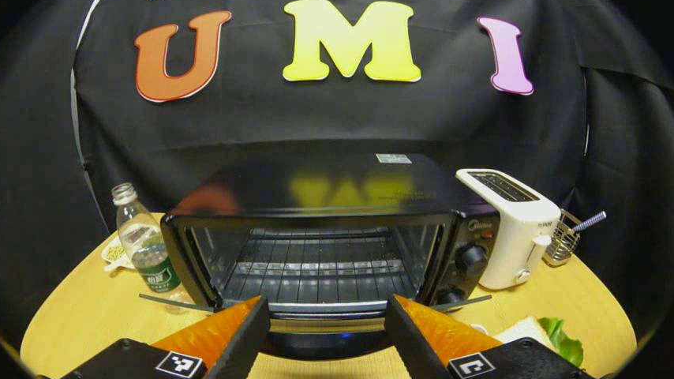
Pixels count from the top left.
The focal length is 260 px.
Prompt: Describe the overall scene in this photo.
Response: A black toaster oven with its door open sits on a light wooden table, with a plastic bottle on the left and a white toaster and a wire holder on the right. Behind it hangs black fabric with the colorful letters U, M and I. Two orange gripper fingers with square markers reach in from the bottom.

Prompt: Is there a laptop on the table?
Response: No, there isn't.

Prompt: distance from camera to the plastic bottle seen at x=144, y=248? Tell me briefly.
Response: About 22.4 cm.

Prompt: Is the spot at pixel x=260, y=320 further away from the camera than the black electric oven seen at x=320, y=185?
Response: no

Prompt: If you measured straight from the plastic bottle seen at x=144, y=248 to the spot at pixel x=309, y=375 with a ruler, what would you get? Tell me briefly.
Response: About 25.3 cm apart.

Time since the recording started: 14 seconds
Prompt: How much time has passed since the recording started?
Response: 14 seconds

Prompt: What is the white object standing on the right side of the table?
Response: It is a toaster.

